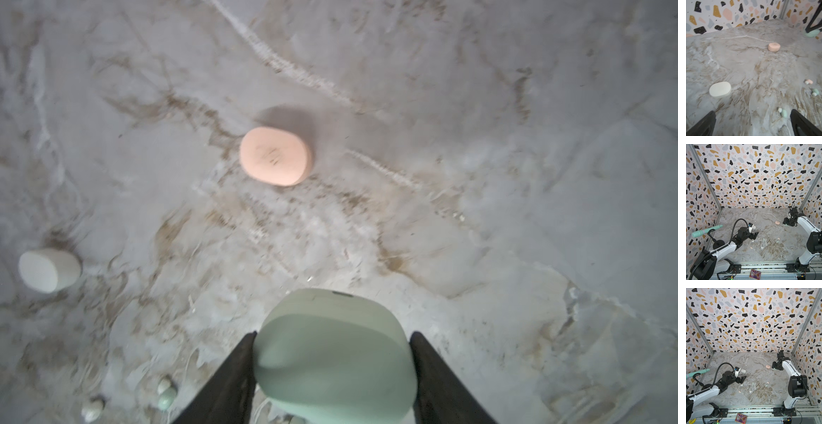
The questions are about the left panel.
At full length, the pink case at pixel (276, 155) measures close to 6.2 cm.
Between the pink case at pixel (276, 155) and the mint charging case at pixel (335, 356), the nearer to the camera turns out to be the mint charging case.
